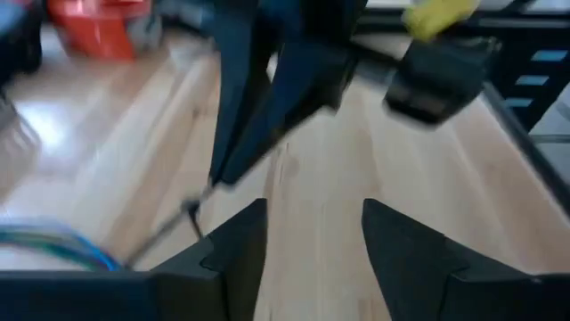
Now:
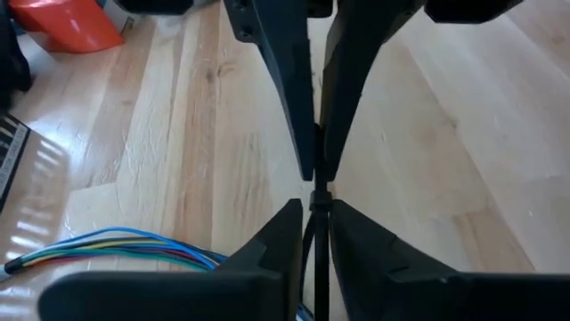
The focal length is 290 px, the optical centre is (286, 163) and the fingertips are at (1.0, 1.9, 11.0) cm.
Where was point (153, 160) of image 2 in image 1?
[117, 171]
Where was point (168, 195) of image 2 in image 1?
[116, 205]
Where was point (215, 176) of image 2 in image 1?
[163, 202]
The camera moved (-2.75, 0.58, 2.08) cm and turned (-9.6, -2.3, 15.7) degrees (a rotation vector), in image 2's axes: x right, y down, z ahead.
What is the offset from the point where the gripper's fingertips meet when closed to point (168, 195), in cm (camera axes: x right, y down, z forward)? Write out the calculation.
In image 1: (116, 205)
Lens distortion: small
Without the rotation = (116, 205) rotated by (9.6, 2.3, -15.7) degrees = (145, 197)
Parallax in x = 145 - 168 = -23 px
Pixels from centre = 145 - 286 = -141 px
Depth = (focal length * move right - pixels from centre * move ahead) / parallax = (290 * (-2.75) - (-141) * 2.08) / (-23) = (-797.5 - (-293.28)) / (-23) = -504.22 / (-23) = 21.9 cm
Right of the camera = (x - centre x) * depth / focal length = (168 - 286) * 21.9 / 290 = -8.9 cm
Down from the camera = (y - centre y) * depth / focal length = (195 - 163) * 21.9 / 290 = 2.4 cm
From the fingertips = (right, down, depth) - fingertips = (-8.9, 2.4, 21.9) - (1.0, 1.9, 11.0) = (-9.9, 0.5, 10.9) cm
Between the fingers? no
